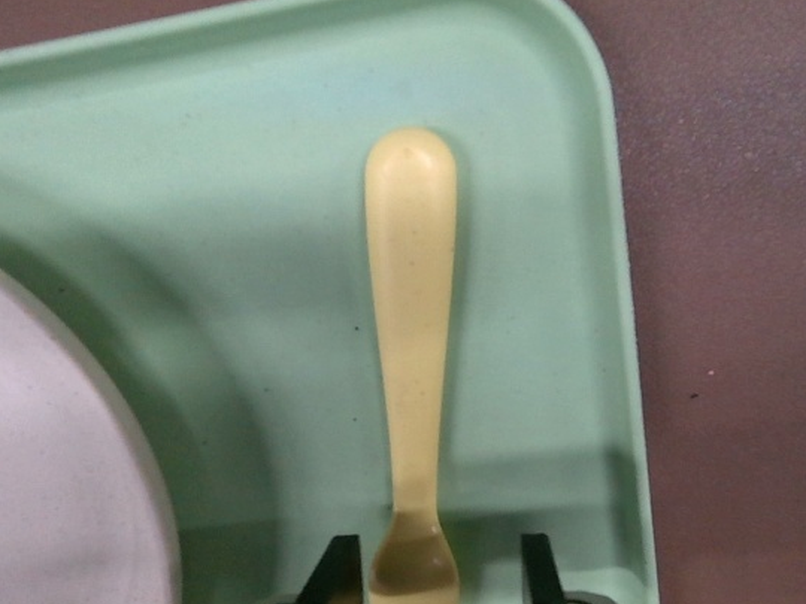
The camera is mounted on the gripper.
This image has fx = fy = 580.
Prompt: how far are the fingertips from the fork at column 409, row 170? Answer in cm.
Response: 10.6

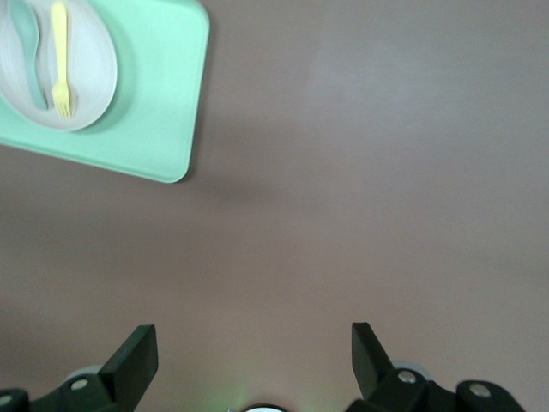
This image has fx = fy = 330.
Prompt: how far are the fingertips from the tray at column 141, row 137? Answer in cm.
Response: 44.3

